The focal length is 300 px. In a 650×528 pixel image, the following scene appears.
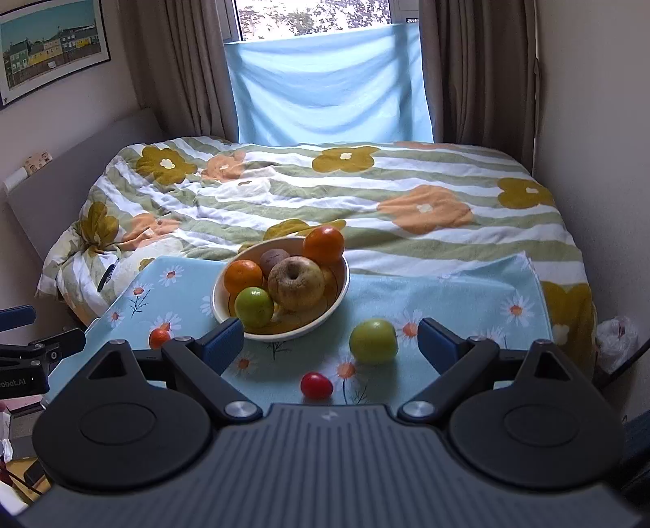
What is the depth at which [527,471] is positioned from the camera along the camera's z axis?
0.033 meters

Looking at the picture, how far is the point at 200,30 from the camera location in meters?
1.209

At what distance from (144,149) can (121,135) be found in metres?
0.280

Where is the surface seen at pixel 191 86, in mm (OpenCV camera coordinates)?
(-774, -931, 1419)

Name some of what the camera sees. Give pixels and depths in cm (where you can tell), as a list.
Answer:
- loose green apple (373, 340): 31.1 cm
- white bag (616, 336)
- cream bowl (341, 292): 38.3 cm
- small red fruit (315, 386): 30.0 cm
- small orange (159, 338)

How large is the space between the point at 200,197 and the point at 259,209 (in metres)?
0.326

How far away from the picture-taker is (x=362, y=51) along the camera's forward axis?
52.10 inches

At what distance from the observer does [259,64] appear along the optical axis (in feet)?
4.786

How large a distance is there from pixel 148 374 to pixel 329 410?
6.1cm

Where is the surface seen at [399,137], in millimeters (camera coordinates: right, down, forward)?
(400, -622, 1571)

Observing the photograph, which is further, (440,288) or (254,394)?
(440,288)

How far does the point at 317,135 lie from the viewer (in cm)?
165.0

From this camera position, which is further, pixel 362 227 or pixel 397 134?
pixel 397 134

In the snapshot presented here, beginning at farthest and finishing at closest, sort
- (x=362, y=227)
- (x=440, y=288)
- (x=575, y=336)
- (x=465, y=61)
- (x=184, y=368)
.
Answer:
1. (x=465, y=61)
2. (x=362, y=227)
3. (x=575, y=336)
4. (x=440, y=288)
5. (x=184, y=368)

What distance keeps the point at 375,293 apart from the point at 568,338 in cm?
46.7

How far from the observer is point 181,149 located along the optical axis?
1.443m

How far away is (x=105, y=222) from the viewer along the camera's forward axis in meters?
0.995

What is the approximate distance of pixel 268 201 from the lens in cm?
106.6
